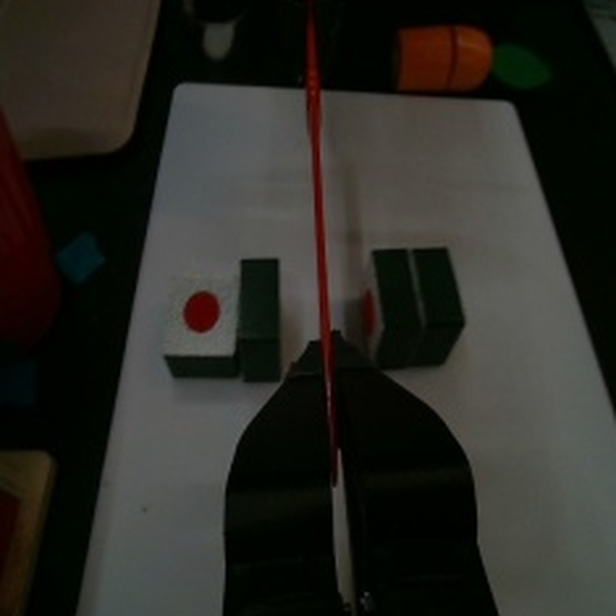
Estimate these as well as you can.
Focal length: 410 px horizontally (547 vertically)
<question>depth of pixel <203, 436>
(Unit: cm) Answer in JSON.</question>
<answer>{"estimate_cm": 20.8}</answer>
<question>Can you tell if the smooth matt white cutting board at <478, 226> is closer to the camera than the sushi blocks at <415, 310>? Answer in JSON.</question>
<answer>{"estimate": false}</answer>
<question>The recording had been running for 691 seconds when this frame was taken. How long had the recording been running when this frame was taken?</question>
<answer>It had been running for 691 seconds.</answer>
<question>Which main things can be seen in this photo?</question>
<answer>There is a white board, dark green and white blocks, a thin red item held in a black gripper, and an orange object with a green piece beside it.</answer>
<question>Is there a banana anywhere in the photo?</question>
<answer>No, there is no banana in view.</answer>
<question>Check whether the distance from the camera to pixel <142, 457> exceeds 10 cm. Answer in JSON.</question>
<answer>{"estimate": true}</answer>
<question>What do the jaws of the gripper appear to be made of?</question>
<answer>They appear to be made of black plastic or a similar material.</answer>
<question>Along the viewing direction, how far away is pixel <546, 394>? (Unit: cm) Answer in JSON.</question>
<answer>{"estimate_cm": 22.3}</answer>
